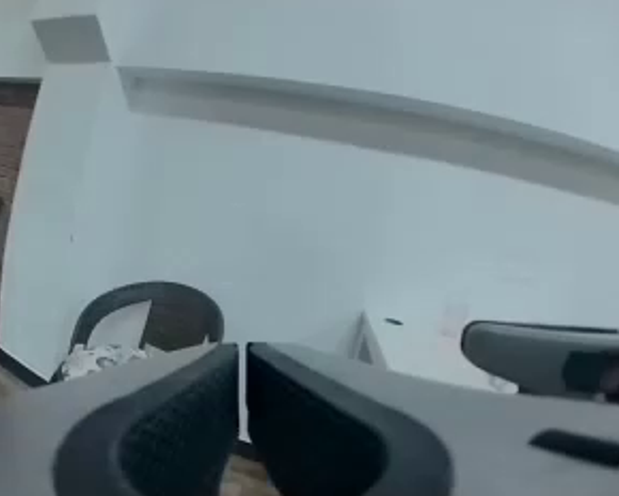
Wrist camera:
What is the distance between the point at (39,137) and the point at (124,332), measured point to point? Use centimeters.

92.2 centimetres

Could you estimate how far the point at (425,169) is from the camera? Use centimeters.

114.5 centimetres

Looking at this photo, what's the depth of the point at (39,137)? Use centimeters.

100.8 centimetres

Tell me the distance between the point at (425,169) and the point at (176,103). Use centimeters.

101.5 centimetres

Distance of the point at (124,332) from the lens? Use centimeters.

118.6 centimetres

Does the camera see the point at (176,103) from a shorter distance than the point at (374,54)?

no

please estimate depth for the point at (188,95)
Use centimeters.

114.3 centimetres

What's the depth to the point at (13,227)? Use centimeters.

105.6 centimetres

